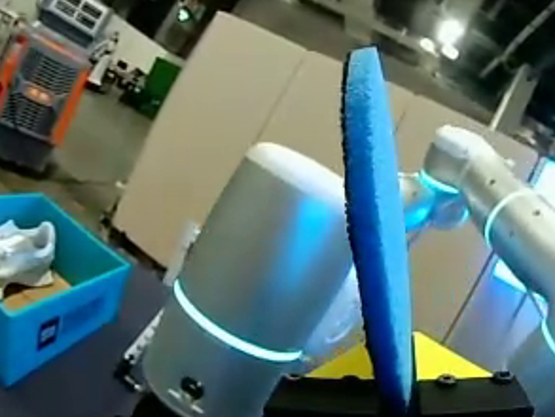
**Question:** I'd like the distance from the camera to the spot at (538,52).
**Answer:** It's roughly 4.82 meters from the lens.

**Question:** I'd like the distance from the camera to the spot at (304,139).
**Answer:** It's roughly 2.42 meters from the lens.

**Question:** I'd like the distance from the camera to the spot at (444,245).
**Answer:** It's roughly 2.03 meters from the lens.

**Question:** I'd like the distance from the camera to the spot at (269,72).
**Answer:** It's roughly 2.52 meters from the lens.

